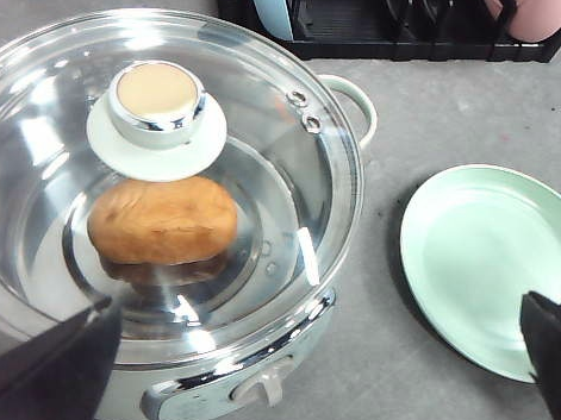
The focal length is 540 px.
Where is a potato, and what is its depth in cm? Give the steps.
Location: (142, 221)
Edges: (88, 225), (236, 217)
Span in the image = sqrt((236 - 88)^2 + (225 - 217)^2) = 148 px
Physical span: about 9.2 cm
Depth = focal length * physical span / span in the image = 540 * 9.2 / 148 = 33.6 cm
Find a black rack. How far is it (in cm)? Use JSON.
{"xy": [382, 16], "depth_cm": 64.4}
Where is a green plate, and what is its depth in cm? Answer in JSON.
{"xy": [488, 236], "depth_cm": 51.1}
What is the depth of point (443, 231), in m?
0.50
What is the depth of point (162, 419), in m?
0.29
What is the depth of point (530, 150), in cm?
58.8
